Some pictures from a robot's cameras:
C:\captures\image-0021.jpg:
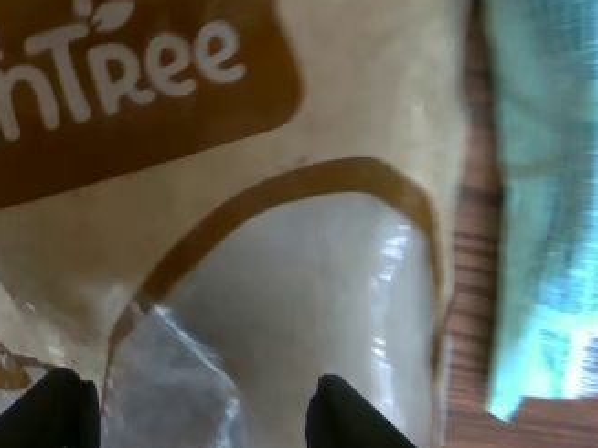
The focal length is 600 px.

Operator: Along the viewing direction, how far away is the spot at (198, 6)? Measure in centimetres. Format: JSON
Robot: {"result_cm": 10.9}
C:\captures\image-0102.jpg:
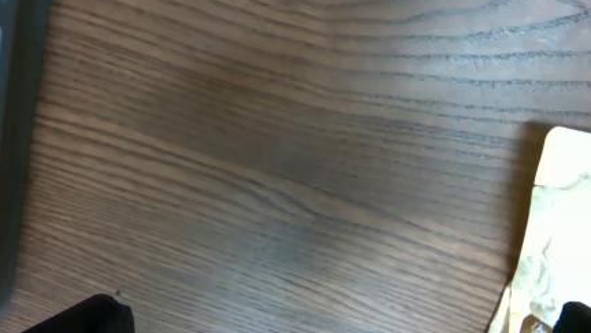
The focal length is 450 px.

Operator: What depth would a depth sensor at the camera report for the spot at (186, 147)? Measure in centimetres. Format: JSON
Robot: {"result_cm": 24.2}
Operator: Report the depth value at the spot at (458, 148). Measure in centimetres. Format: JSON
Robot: {"result_cm": 21.9}
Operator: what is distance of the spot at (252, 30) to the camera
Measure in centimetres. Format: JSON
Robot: {"result_cm": 22.2}
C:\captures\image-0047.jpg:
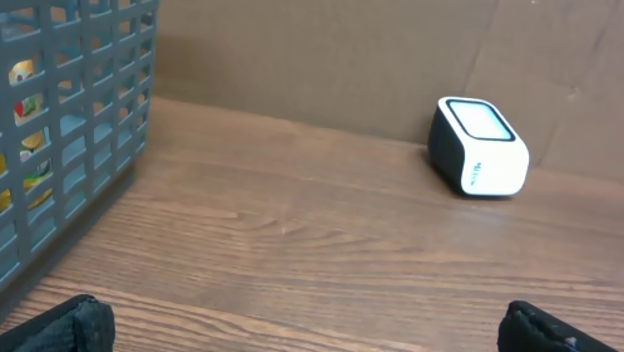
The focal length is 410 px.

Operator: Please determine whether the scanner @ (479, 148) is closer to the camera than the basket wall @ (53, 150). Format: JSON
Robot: {"result": false}
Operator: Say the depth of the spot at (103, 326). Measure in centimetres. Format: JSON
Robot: {"result_cm": 9.6}
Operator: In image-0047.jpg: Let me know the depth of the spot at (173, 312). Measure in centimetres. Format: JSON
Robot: {"result_cm": 29.4}
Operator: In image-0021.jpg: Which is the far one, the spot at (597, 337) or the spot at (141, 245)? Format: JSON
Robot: {"result": "spot at (597, 337)"}
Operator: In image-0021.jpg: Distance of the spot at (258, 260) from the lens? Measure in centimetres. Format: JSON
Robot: {"result_cm": 13.4}
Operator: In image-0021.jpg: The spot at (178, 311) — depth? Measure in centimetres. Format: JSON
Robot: {"result_cm": 13.6}
